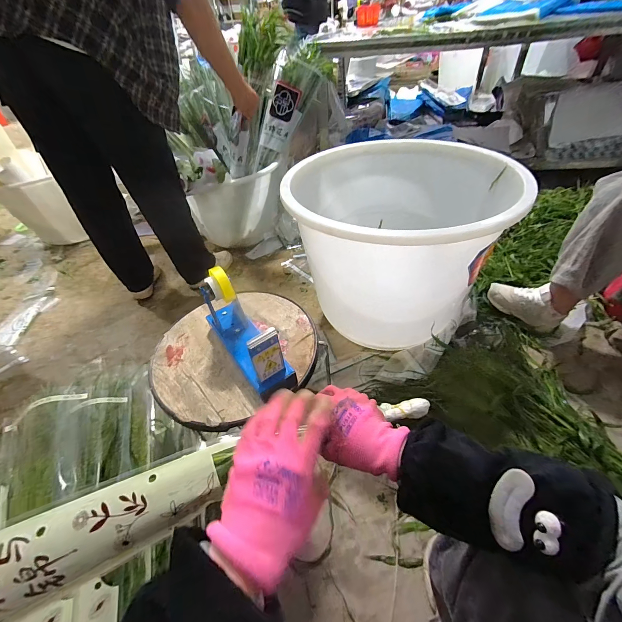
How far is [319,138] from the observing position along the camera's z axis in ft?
6.331

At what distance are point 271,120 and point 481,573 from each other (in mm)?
1638

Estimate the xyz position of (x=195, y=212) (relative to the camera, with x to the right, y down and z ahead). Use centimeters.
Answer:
(-57.2, -48.9, 149.2)

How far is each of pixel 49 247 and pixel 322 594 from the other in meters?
2.211

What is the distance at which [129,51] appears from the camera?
0.822m

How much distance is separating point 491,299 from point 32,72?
1.521 metres

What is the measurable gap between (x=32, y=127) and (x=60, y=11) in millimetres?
361

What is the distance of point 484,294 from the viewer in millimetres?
1158

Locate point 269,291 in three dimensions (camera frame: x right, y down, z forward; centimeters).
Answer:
(-19.0, -9.1, 137.4)

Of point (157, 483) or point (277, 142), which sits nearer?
point (157, 483)

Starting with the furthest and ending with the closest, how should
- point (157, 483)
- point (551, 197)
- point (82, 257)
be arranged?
point (82, 257) > point (551, 197) > point (157, 483)

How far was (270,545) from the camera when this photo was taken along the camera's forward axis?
236mm

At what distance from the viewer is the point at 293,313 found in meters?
0.571

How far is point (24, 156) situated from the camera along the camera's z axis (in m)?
1.715

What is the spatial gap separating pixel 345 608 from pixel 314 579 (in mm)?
73

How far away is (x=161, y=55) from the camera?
93.5 cm

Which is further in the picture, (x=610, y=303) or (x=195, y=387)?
(x=610, y=303)

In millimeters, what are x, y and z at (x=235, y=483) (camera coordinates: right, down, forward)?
(-66, 151, 263)

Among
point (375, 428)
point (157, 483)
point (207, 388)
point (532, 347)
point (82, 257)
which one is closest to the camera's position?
point (157, 483)

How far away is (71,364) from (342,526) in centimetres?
107.2

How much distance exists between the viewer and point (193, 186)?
1214 millimetres

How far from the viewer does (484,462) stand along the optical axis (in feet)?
0.994

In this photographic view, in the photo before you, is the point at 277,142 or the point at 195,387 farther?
the point at 277,142
